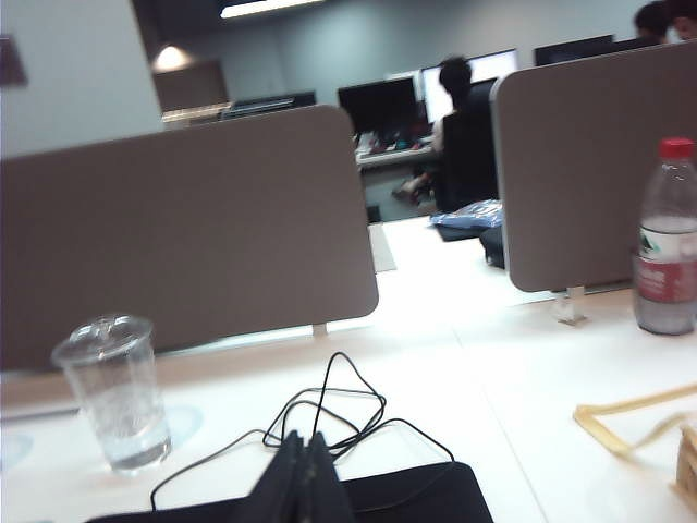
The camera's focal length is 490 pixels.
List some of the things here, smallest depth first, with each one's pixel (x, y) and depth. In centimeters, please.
1. black mat: [447, 491], 42.8 cm
2. clear plastic cup: [108, 362], 47.4 cm
3. yellow strap: [585, 415], 50.3 cm
4. black cable: [272, 437], 54.1 cm
5. plastic water bottle: [665, 263], 59.9 cm
6. gray desk divider: [577, 142], 69.1 cm
7. gray desk divider: [204, 233], 71.8 cm
8. blue plastic bag: [488, 214], 120.1 cm
9. black computer monitor: [503, 63], 377.2 cm
10. black computer monitor: [388, 105], 408.6 cm

